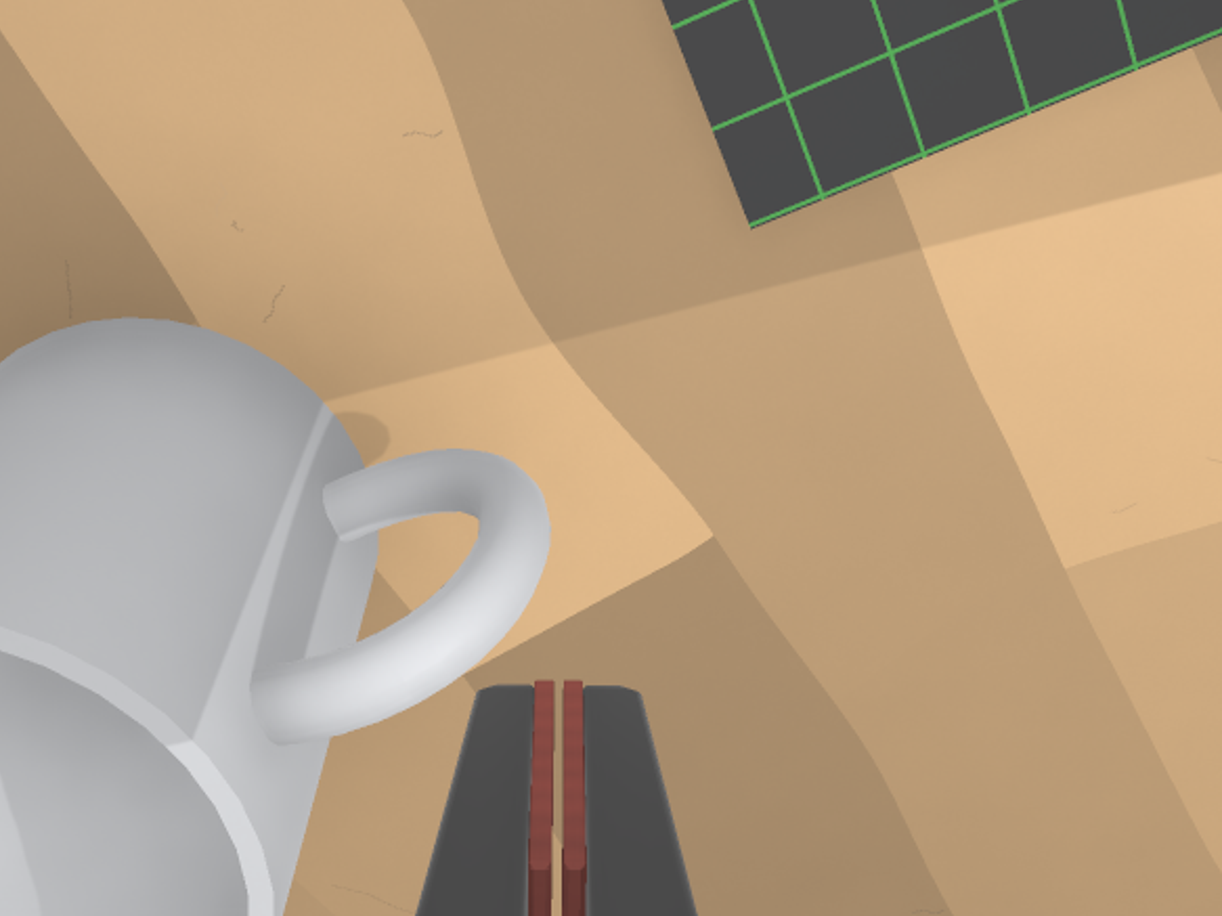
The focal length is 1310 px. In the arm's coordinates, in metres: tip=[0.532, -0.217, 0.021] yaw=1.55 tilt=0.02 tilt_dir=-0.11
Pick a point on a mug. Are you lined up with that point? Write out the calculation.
Mug: at (162, 598)
Going straight down, the gripper lands at: (564, 287)
Error right in the image: about -0.048 m
Error up in the image: about -0.015 m
Image right, in the arm's axes = (cos(yaw), sin(yaw)) = (cos(1.55), sin(1.55)) = (0.021, 1.000)
Image up, in the arm's axes = (-sin(yaw), cos(yaw)) = (-1.000, 0.021)
Move = error right * image right + error up * image up = -0.048 * (0.021, 1.000) + (-0.015) * (-1.000, 0.021) = (0.014, -0.048) m
Target = tip + move = (0.532, -0.217) + (0.014, -0.048) = (0.546, -0.265) m
Distance to move = sqrt(0.014^2 + (-0.048)^2) = 0.050 m
Lined up (within 0.02 m)? 0.050 >= 0.02, so no
